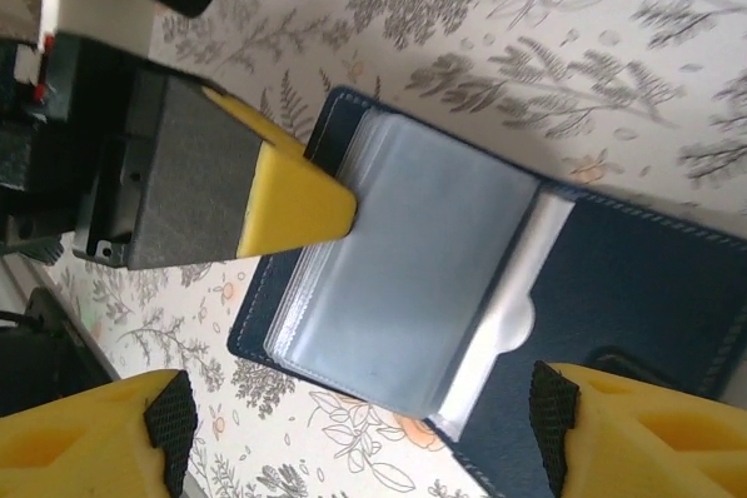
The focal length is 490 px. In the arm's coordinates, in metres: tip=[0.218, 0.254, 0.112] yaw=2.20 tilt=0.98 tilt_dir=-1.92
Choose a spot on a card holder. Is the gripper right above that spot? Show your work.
Card holder: pixel (641, 292)
Spot straight below the gripper: (544, 376)
Gap right in the picture ~ 0.034 m
Gap up in the picture ~ 0.025 m
Picture right, in the arm's axes = (cos(yaw), sin(yaw)) = (cos(2.20), sin(2.20)) = (-0.589, 0.808)
Picture up, in the arm's axes = (-sin(yaw), cos(yaw)) = (-0.808, -0.589)
Move = gap right * picture right + gap up * picture up = 0.034 * (-0.589, 0.808) + 0.025 * (-0.808, -0.589) = (-0.040, 0.013) m
New position = tip + move = (0.218, 0.254) + (-0.040, 0.013) = (0.178, 0.267) m
Distance to move = sqrt((-0.040)**2 + 0.013**2) = 0.042 m
Lined up (within 0.02 m)? 0.042 >= 0.02, so no
